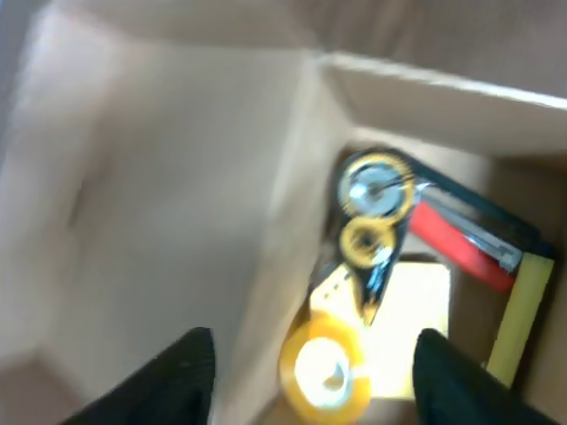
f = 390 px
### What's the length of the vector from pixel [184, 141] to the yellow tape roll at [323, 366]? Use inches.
5.7 inches

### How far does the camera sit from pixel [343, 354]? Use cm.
21.3 centimeters

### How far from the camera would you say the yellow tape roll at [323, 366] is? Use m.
0.220 meters

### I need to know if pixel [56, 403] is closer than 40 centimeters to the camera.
yep

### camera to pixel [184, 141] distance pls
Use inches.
7.2 inches

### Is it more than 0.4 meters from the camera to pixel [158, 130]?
nope

